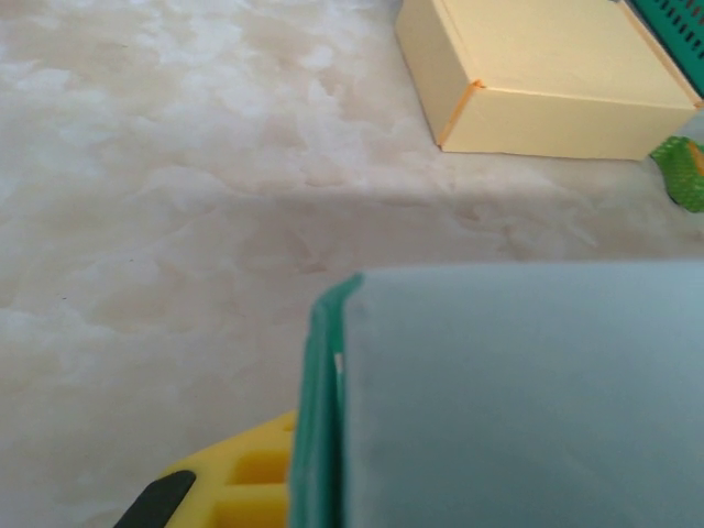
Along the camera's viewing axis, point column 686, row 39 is 35.0 cm out.
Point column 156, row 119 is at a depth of 19.4 cm.
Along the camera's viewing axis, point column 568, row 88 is 21.7 cm out.
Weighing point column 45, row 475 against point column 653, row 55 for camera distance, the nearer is point column 45, row 475.
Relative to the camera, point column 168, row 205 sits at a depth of 17.4 cm.
